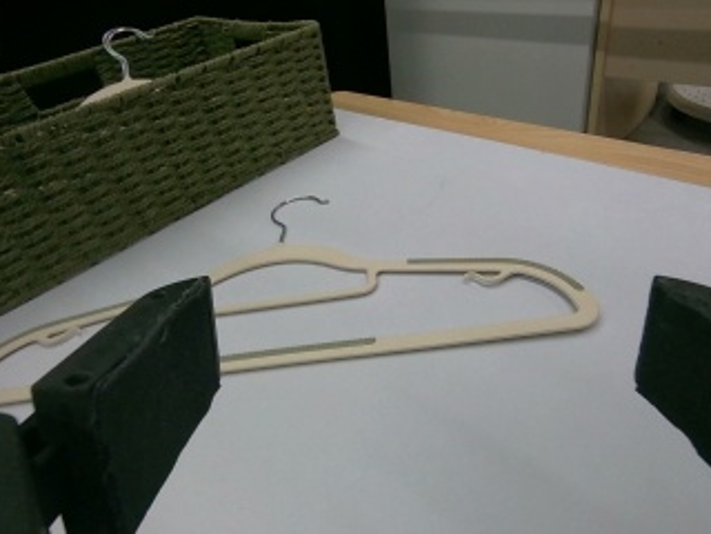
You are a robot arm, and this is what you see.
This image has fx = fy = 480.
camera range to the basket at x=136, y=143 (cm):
41
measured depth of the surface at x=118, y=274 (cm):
41
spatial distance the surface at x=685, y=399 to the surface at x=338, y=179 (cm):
42
